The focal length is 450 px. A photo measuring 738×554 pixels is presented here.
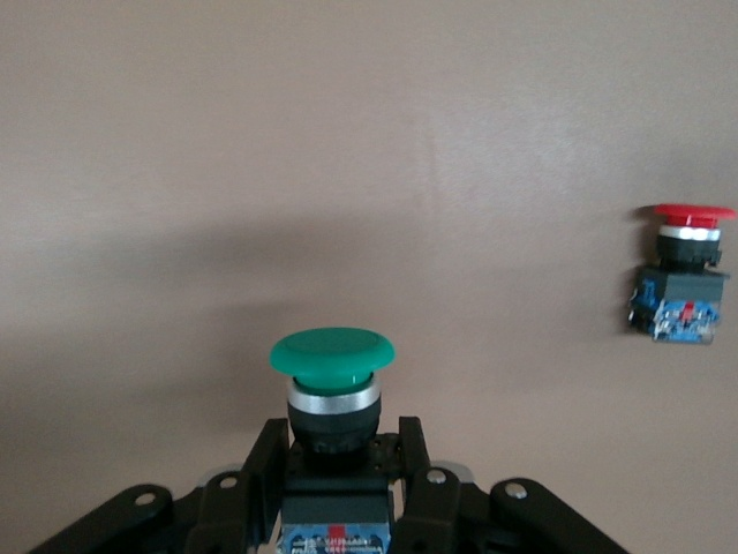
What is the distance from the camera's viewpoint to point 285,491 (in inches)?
5.34

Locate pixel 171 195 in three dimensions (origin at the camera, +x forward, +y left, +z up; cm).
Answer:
(26.3, 11.9, 4.9)

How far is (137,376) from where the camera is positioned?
11.12 inches

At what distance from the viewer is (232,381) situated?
283 millimetres

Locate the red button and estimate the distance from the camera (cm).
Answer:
(686, 277), 24.4 cm

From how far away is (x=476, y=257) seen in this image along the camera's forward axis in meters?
0.269

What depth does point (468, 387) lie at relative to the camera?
284 mm

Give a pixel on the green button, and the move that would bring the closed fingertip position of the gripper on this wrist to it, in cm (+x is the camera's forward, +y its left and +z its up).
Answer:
(332,356), offset (-3.1, 0.1, 3.7)

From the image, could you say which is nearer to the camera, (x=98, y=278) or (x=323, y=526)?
(x=323, y=526)

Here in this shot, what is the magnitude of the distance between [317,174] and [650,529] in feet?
1.062

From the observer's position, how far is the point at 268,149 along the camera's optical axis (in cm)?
25.8

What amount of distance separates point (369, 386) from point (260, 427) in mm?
180

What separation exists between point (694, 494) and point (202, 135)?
0.391 meters

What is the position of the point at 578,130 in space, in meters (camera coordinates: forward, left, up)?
(0.257, -0.120, 0.086)

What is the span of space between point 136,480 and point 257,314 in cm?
14.3

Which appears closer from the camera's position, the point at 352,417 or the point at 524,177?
the point at 352,417

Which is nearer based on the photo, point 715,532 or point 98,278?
point 98,278

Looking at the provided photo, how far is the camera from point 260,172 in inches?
10.26

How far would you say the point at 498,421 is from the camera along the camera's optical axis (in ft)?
0.945
